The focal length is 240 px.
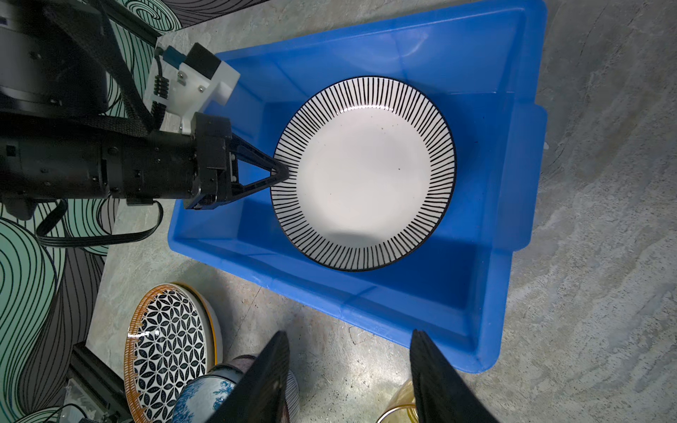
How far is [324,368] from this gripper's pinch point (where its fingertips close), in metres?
0.24

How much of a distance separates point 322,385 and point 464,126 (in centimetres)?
32.7

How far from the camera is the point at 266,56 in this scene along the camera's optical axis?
27.6 centimetres

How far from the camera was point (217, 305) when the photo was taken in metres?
0.38

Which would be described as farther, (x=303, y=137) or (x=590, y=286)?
(x=303, y=137)

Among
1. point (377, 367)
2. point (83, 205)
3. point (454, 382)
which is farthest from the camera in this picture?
point (83, 205)

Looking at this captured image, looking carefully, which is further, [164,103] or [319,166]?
[319,166]

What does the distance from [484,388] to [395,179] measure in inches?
8.19

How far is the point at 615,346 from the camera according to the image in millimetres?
191

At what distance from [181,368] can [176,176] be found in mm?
339

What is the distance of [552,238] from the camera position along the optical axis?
0.714ft

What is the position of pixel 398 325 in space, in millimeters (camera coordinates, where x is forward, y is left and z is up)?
(172, -36, -79)

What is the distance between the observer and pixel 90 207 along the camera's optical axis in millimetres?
560

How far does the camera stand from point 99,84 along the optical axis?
16.0 centimetres

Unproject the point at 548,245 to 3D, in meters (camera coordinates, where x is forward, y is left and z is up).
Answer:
(0.218, -0.183, -0.032)

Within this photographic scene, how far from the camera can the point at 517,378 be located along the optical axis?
0.21 m

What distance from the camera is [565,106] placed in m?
0.23

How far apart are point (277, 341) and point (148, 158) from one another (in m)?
0.19

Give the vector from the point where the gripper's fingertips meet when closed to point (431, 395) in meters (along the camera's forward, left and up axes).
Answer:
(-0.019, -0.027, -0.005)

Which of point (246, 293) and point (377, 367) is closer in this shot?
point (377, 367)

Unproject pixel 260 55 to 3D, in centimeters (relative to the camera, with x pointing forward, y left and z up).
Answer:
(27.8, 10.2, 16.6)

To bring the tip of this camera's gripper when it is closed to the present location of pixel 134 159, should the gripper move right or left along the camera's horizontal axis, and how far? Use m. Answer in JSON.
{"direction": "left", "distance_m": 0.162}

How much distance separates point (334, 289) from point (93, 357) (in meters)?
0.66

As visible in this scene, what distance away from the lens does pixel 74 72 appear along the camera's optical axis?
0.15 metres

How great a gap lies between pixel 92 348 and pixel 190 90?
2.099 ft

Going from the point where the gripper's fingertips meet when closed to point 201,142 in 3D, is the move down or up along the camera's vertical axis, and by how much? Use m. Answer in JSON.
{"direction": "up", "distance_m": 0.101}

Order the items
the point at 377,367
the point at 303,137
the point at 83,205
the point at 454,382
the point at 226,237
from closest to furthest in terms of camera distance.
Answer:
the point at 454,382 < the point at 377,367 < the point at 303,137 < the point at 226,237 < the point at 83,205
